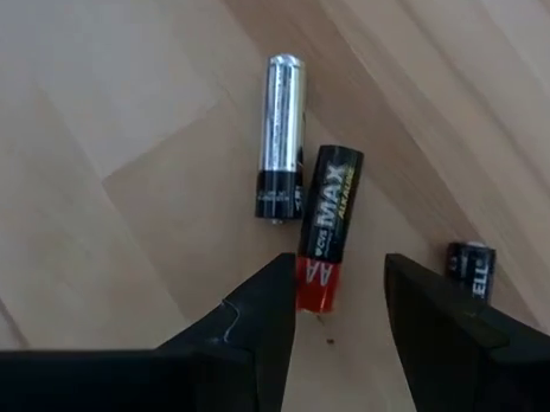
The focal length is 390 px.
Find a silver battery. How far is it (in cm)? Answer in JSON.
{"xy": [281, 135], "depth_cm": 11.6}
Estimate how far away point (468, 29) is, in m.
0.129
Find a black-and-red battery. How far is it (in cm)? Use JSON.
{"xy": [325, 227], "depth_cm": 11.4}
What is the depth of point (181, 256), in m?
0.124
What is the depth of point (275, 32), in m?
0.129
